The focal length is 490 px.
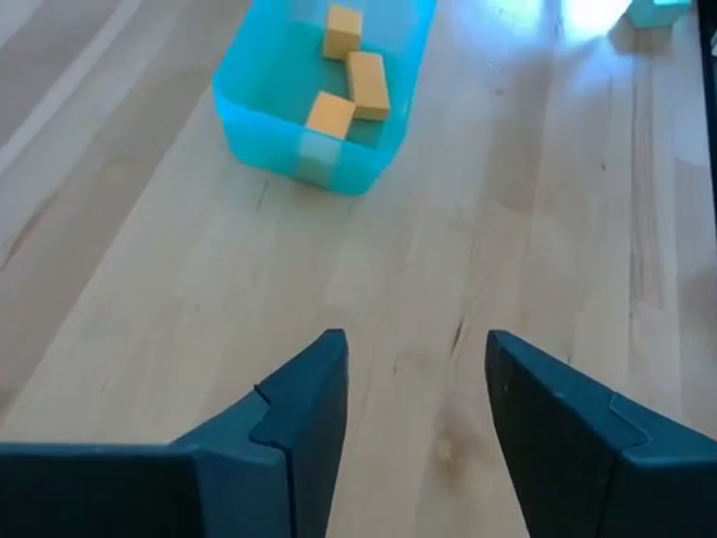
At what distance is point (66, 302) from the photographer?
0.954ft

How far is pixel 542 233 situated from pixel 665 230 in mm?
139

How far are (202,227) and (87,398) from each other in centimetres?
12.6

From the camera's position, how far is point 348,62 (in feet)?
1.36

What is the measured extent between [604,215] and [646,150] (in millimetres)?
119

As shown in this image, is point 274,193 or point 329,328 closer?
point 329,328

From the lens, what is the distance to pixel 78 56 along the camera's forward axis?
36.7 centimetres

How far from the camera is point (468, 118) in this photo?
0.44m

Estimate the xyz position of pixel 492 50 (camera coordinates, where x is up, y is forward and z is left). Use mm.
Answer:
(225, 494, -138)

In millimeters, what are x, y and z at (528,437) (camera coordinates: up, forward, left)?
(-28, 80, -29)

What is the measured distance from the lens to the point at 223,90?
0.32 meters

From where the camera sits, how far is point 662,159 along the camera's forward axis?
48.9 centimetres

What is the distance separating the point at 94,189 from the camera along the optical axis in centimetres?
32.6

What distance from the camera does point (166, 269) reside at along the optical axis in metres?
0.31

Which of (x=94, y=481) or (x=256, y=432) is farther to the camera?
(x=256, y=432)

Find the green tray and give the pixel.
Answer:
(323, 82)

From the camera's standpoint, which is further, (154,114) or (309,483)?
(154,114)

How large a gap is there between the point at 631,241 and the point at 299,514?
446mm
